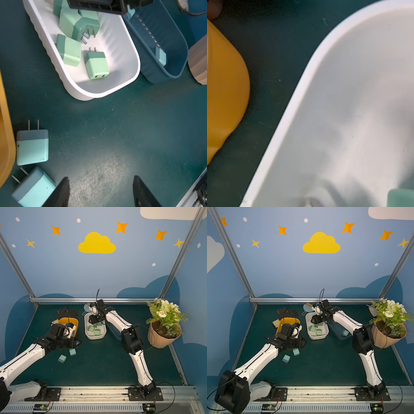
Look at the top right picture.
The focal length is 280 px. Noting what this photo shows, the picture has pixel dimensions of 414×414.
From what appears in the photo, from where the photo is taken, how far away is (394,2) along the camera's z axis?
127 mm

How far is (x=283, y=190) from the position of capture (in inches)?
5.54

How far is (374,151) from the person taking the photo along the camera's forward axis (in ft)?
0.579

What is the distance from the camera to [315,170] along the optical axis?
0.158 m

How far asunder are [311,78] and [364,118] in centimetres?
6.0

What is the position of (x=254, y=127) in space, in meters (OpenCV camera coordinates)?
(-0.041, 0.018, 0.216)

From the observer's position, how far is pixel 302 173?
14.8 cm

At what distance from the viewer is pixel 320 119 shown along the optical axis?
0.143 meters

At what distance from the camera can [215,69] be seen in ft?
0.543

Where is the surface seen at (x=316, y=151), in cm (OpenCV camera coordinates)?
(0.4, 2.4, 15.1)

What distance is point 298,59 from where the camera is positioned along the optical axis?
216 millimetres

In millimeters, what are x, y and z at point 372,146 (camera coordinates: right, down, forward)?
(40, 26, 177)

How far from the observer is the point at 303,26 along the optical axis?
8.71 inches
